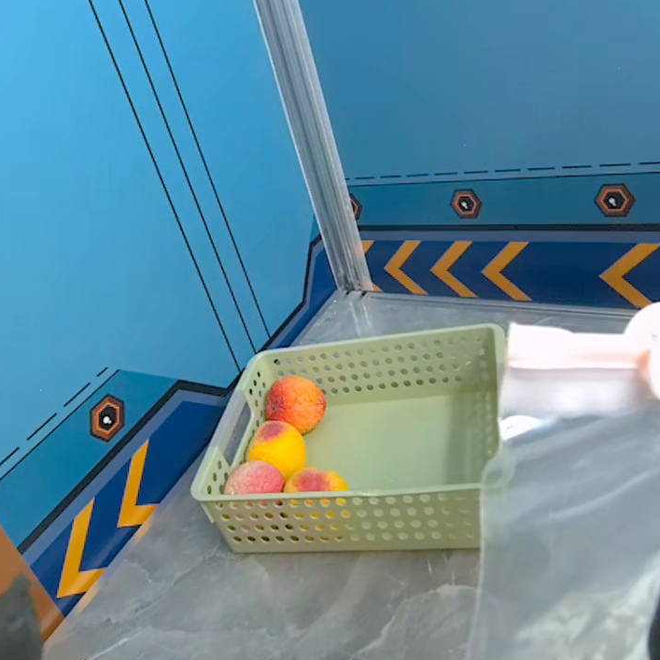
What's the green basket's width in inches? 11.7 inches
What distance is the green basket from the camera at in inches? 27.1 inches
